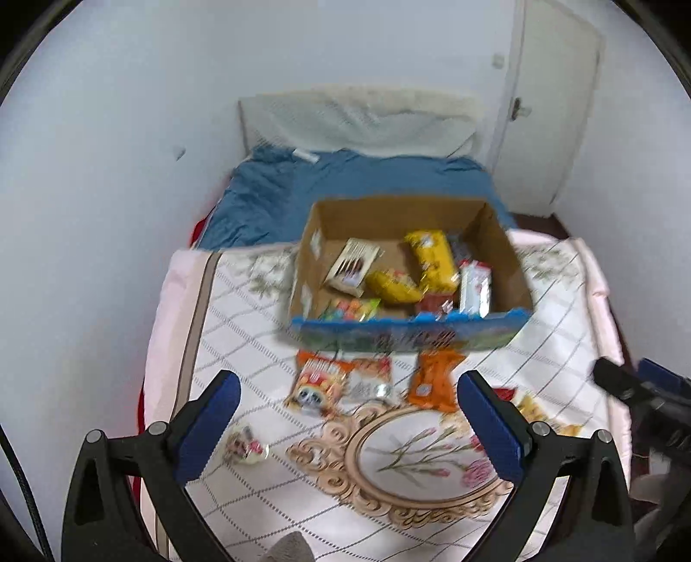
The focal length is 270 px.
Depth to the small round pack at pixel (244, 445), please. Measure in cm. 27.8 cm
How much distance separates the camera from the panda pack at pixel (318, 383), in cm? 32.3 cm
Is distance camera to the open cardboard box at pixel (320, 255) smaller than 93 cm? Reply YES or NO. YES
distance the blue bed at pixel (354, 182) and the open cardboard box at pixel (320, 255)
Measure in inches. 36.8 in
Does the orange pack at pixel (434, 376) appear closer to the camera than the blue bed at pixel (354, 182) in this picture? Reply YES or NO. YES
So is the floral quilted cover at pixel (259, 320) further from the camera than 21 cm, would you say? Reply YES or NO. YES
